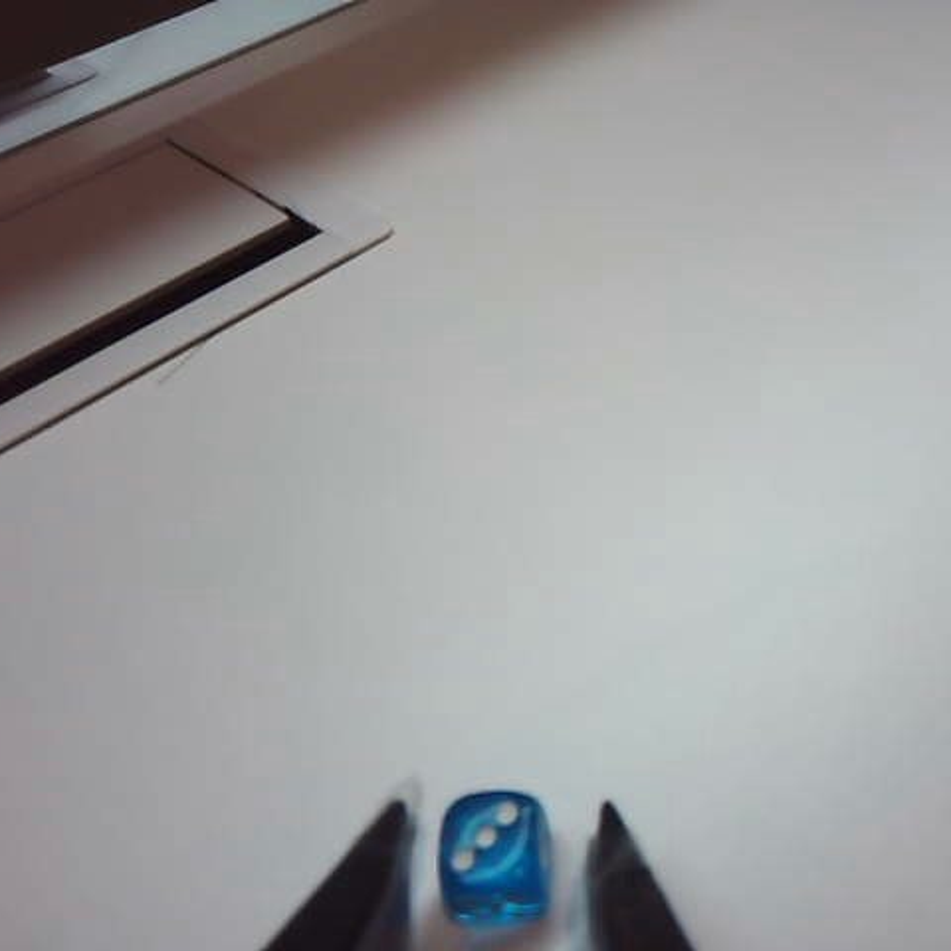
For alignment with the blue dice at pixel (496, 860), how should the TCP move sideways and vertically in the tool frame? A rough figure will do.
left by 1 millimeter, then down by 5 millimeters
